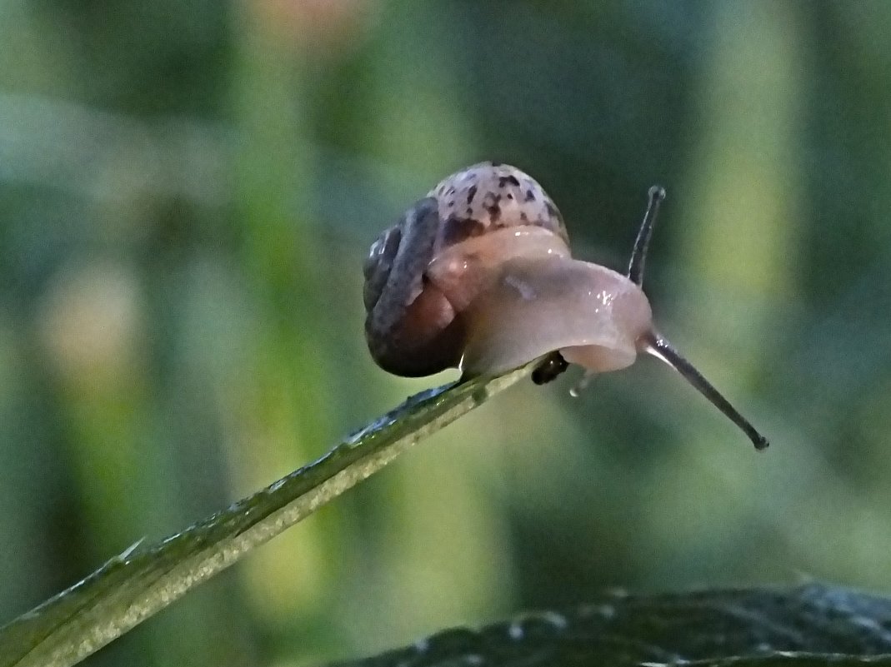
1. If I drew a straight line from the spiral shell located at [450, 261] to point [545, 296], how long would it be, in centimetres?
0.5 cm
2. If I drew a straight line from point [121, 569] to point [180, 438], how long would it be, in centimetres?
5.4 cm
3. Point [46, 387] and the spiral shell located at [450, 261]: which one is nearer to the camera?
the spiral shell located at [450, 261]
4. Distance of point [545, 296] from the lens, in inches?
2.4 in
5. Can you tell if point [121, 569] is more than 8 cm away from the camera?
no
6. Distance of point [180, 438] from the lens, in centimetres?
8.8 cm
